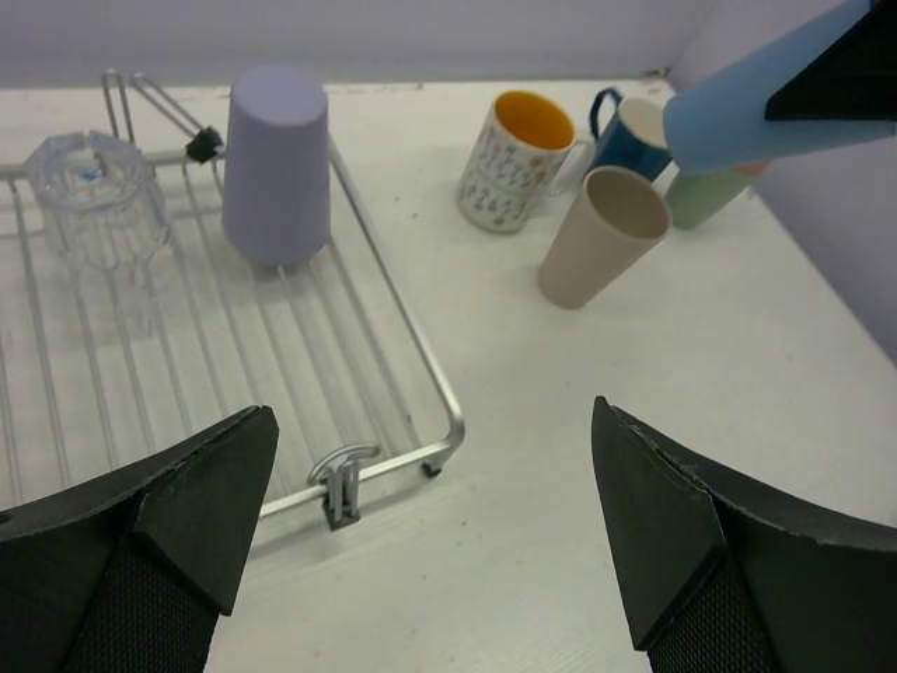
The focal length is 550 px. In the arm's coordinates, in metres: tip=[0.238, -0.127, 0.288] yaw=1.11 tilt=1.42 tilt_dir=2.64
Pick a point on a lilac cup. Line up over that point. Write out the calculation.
Lilac cup: at (276, 161)
Going straight down, the gripper lands at: (330, 587)
Offset right in the picture ≈ -0.078 m
Offset up in the picture ≈ 0.231 m
Picture right, in the arm's axes = (cos(yaw), sin(yaw)) = (cos(1.11), sin(1.11)) = (0.445, 0.896)
Picture up, in the arm's axes = (-sin(yaw), cos(yaw)) = (-0.896, 0.445)
Move = offset right * picture right + offset up * picture up = -0.078 * (0.445, 0.896) + 0.231 * (-0.896, 0.445) = (-0.242, 0.033) m
Target = tip + move = (0.238, -0.127) + (-0.242, 0.033) = (-0.004, -0.094) m
Distance to move = sqrt((-0.242)^2 + 0.033^2) = 0.244 m
Lined up to begin with (within 0.02 m)? 0.244 >= 0.02, so no
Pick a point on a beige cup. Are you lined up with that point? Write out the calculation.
Beige cup: at (606, 236)
Going straight down, the gripper lands at: (330, 587)
Offset right in the picture ≈ 0.188 m
Offset up in the picture ≈ 0.267 m
Picture right, in the arm's axes = (cos(yaw), sin(yaw)) = (cos(1.11), sin(1.11)) = (0.445, 0.896)
Picture up, in the arm's axes = (-sin(yaw), cos(yaw)) = (-0.896, 0.445)
Move = offset right * picture right + offset up * picture up = 0.188 * (0.445, 0.896) + 0.267 * (-0.896, 0.445) = (-0.156, 0.287) m
Target = tip + move = (0.238, -0.127) + (-0.156, 0.287) = (0.082, 0.160) m
Distance to move = sqrt((-0.156)^2 + 0.287^2) = 0.327 m
Lined up (within 0.02 m)? 0.327 >= 0.02, so no
